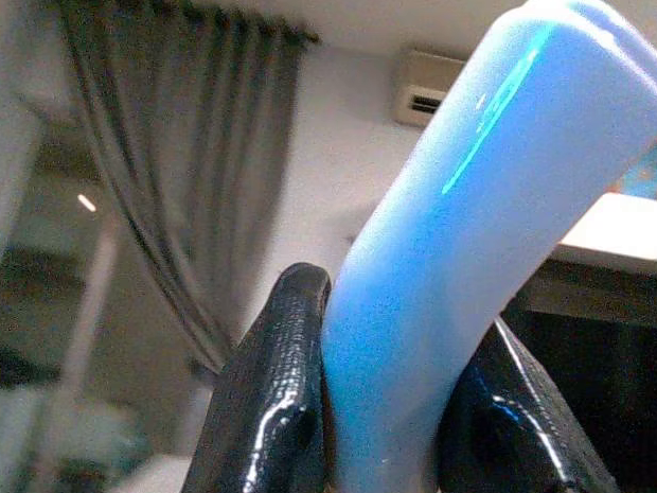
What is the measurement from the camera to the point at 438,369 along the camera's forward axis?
6.3 centimetres

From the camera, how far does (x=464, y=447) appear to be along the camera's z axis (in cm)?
6.2

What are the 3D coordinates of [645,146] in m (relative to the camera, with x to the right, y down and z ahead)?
(0.046, -0.014, 0.061)

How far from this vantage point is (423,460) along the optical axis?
2.75 inches

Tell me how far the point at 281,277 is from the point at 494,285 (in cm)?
4.4

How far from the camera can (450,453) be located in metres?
0.066

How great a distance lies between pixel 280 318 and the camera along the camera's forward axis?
68 mm

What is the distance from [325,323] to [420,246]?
0.065ft

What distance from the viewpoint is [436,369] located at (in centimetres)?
6.3

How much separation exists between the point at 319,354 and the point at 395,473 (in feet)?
0.078

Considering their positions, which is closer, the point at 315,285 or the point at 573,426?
the point at 573,426

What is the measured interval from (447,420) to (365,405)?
0.044 feet

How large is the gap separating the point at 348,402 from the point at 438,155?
3.9 centimetres

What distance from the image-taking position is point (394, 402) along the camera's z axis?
0.064 metres

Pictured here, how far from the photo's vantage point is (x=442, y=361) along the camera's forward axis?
6.3 centimetres

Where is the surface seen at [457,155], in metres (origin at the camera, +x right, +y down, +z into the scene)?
(0.018, -0.012, 0.059)

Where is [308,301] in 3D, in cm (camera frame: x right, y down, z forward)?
(-0.3, 0.9, 7.4)

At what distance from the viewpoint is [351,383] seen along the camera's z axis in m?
0.064
